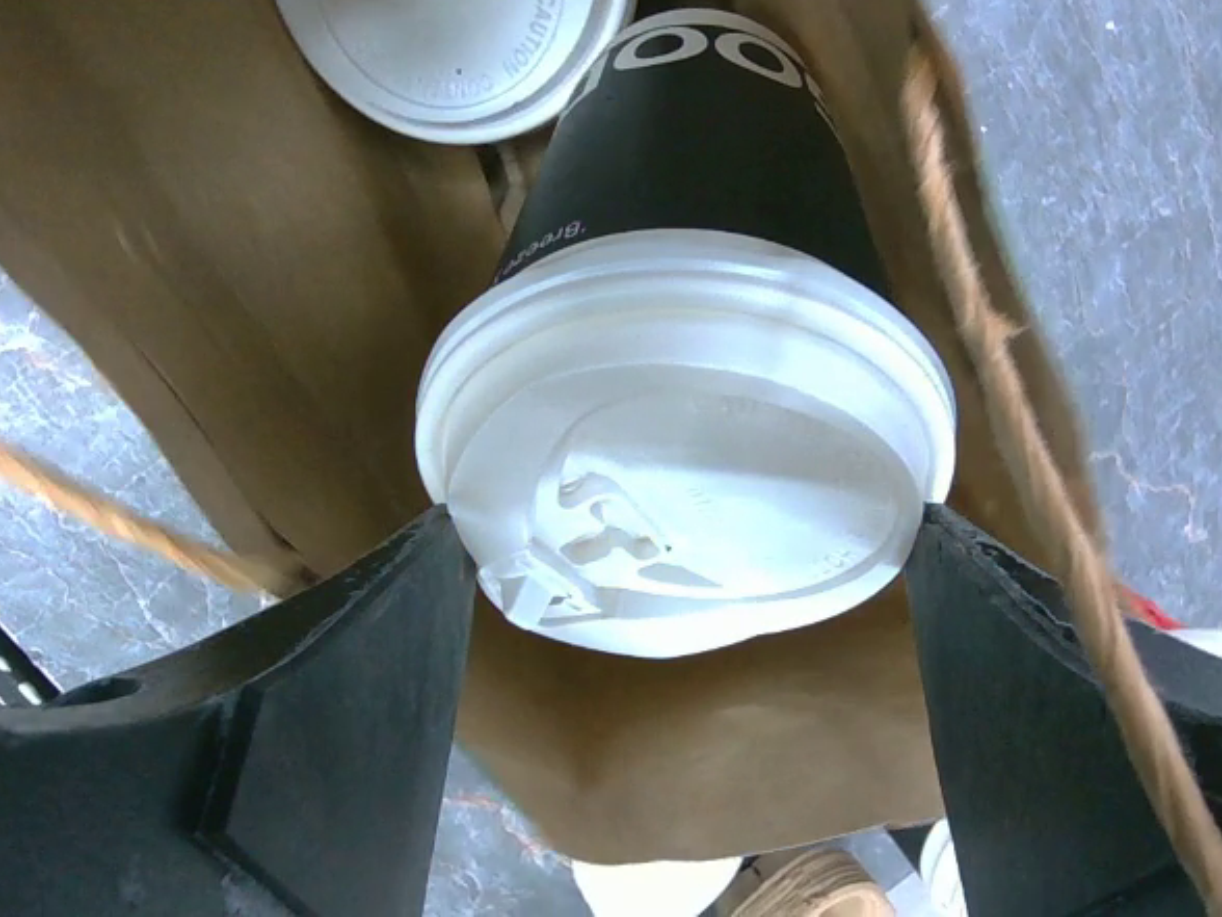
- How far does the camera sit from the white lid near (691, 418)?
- Roughly 12.5 cm.
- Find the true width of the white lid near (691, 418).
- Roughly 7.9 cm.
